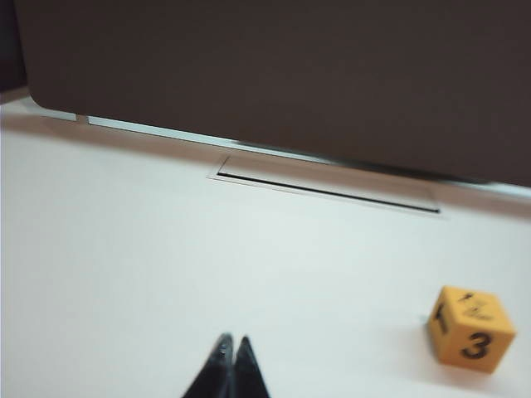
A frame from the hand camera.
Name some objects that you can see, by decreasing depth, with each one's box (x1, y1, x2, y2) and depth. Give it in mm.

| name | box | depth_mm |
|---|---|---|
| dark desk divider panel | [16, 0, 531, 186] | 638 |
| yellow cube | [428, 286, 516, 372] | 325 |

